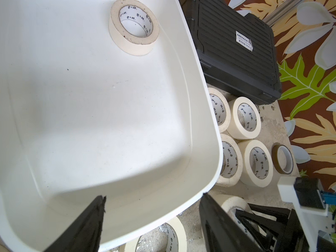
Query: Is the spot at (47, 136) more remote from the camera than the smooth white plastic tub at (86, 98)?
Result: No
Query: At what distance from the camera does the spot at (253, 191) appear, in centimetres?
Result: 43.2 centimetres
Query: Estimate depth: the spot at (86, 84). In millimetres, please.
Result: 267 millimetres
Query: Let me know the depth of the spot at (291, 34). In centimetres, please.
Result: 62.1 centimetres
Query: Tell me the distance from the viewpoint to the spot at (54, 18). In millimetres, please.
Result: 260 millimetres
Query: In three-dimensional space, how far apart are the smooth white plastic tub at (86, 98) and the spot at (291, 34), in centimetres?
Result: 81.0 centimetres
